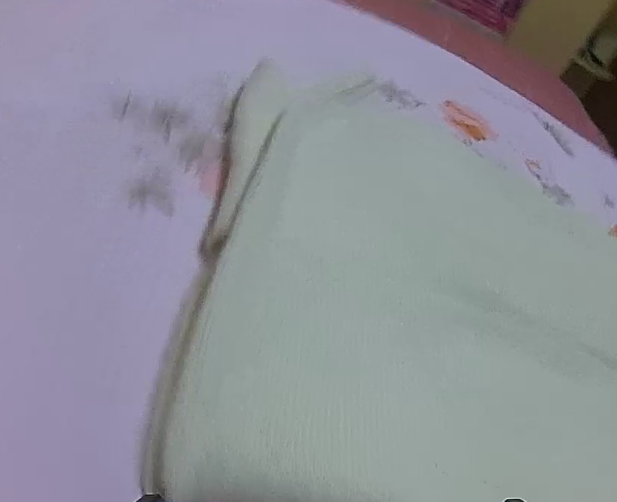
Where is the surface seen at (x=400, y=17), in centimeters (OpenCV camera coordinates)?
(26.9, -73.6, 160.9)

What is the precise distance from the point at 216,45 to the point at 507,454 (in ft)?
0.985

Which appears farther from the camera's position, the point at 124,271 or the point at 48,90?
the point at 48,90

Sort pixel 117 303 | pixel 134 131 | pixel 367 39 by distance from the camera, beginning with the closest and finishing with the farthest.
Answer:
pixel 117 303 → pixel 134 131 → pixel 367 39

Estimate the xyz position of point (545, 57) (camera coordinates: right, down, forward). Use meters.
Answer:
(1.094, -0.981, 2.397)

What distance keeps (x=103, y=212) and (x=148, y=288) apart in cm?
4.2

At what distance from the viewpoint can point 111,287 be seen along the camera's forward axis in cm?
18.4

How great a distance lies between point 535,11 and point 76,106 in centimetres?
255.1

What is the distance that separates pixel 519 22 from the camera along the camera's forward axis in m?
2.323

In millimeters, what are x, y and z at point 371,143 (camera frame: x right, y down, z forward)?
(36, -64, 323)

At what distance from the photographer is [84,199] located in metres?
0.210

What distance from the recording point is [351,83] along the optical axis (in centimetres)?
38.4

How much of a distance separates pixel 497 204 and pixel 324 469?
0.232 m

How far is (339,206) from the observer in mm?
255

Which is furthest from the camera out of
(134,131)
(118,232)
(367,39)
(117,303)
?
(367,39)

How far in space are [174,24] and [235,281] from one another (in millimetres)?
235

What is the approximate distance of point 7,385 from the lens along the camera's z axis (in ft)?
0.470

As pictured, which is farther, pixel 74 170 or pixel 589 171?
pixel 589 171

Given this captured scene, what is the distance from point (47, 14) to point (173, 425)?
0.957ft

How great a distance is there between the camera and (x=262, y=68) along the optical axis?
0.321 metres

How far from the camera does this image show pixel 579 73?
271.2cm

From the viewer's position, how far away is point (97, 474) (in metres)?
0.135
